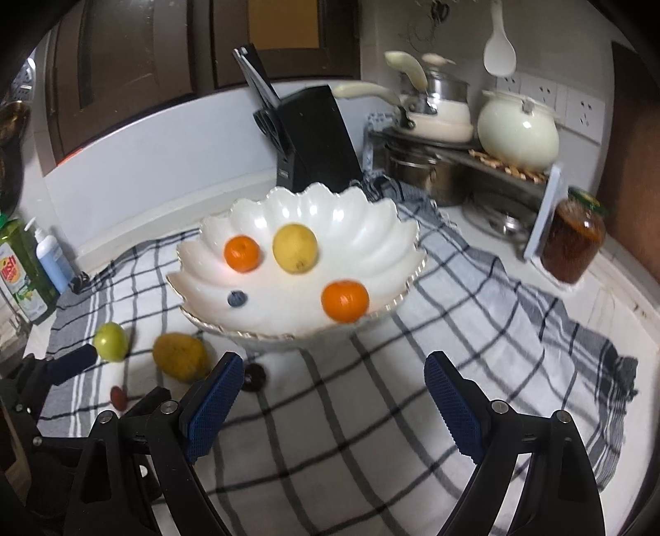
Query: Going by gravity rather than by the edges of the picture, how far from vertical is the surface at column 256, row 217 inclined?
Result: about 37 deg
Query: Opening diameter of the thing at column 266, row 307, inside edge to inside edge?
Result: about 27.3 cm
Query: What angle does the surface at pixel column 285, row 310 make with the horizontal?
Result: about 2 deg
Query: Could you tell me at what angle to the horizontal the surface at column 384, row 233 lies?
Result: about 54 deg
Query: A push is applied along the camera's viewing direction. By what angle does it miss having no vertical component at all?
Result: about 39 deg
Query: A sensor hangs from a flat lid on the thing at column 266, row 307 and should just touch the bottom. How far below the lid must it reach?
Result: about 6.3 cm
